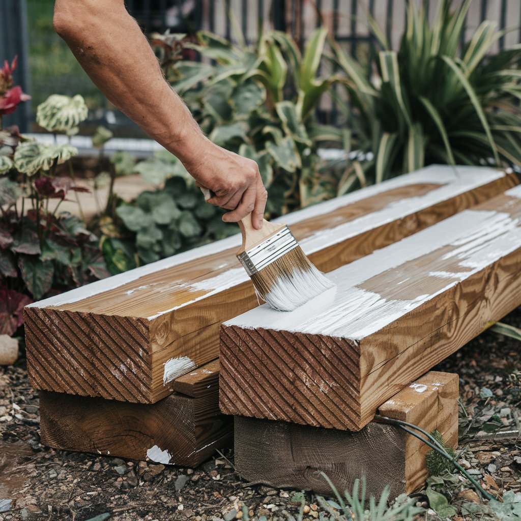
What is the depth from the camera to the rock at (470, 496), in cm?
185.3
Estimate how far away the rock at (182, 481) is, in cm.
201.0
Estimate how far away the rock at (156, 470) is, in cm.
208.0
